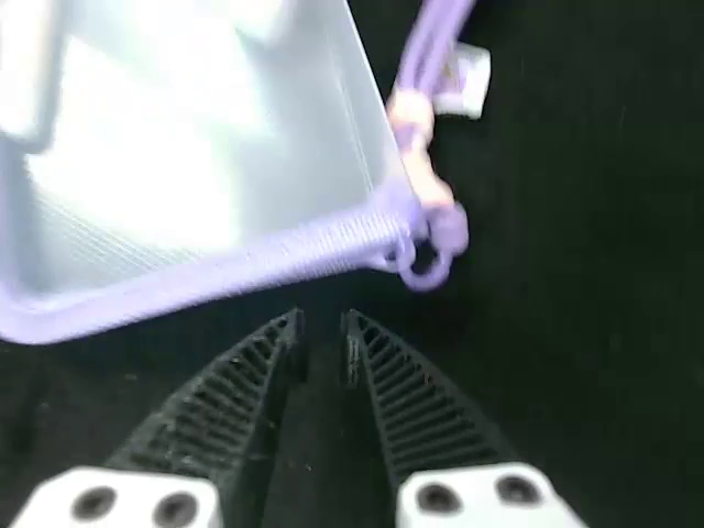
- the spot at (461, 309) range from camera: 168 millimeters
- the spot at (262, 138) depth (from camera): 168 millimeters
- the spot at (72, 105) distance to camera: 165 millimeters
- Distance (the spot at (81, 443), the spot at (485, 92)): 178 millimeters
